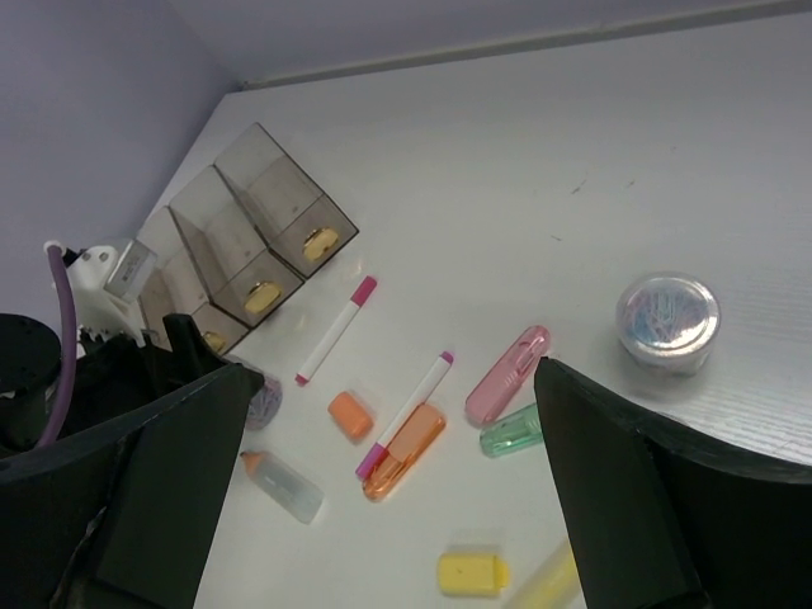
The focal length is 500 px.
How far forward along the gripper's pointing direction does the orange eraser-like block sit relative to the gripper's fingertips? Roughly is fine.
126 mm along the approach axis.

Which way is the yellow stub at (463,574) from the gripper, left or right?
Right, judging by the image.

To center the gripper on the orange eraser-like block, go left or right?
The orange eraser-like block? left.

